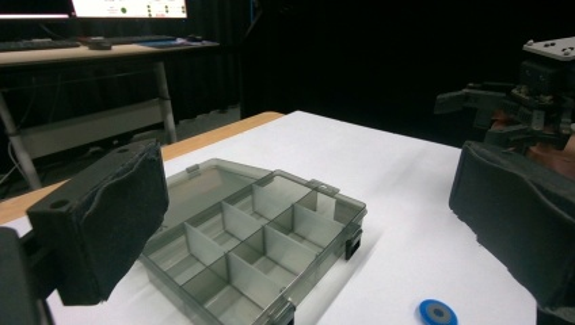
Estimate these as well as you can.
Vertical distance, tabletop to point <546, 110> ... 137 mm.
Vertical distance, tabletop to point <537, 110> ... 137 mm.
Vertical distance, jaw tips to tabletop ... 183 mm.
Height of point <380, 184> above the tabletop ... 0 mm.
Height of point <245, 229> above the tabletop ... 20 mm.
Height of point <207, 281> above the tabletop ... 24 mm.
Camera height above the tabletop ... 227 mm.
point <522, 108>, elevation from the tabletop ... 134 mm.
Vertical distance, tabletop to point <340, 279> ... 0 mm.
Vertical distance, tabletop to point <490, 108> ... 126 mm.
